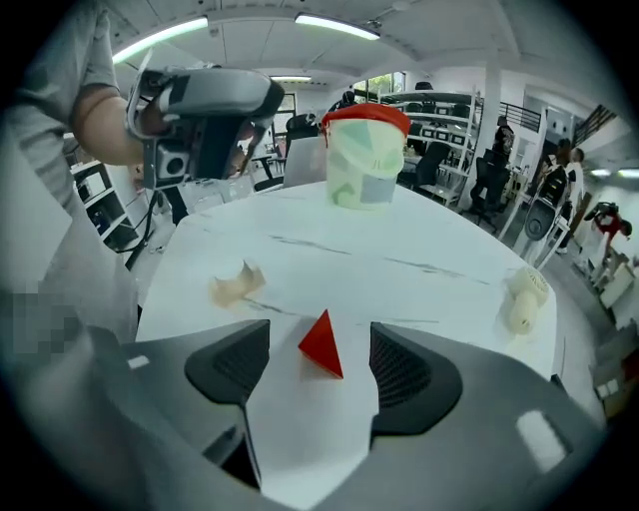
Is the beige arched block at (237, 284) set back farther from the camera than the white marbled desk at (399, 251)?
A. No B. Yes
A
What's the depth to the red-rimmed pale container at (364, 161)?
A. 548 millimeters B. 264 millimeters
B
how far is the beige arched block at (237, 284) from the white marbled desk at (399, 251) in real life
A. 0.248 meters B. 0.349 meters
A
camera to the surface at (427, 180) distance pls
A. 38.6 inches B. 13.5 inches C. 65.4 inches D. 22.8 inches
C
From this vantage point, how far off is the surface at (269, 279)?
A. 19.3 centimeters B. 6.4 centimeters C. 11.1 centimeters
A
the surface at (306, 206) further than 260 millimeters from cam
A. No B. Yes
B
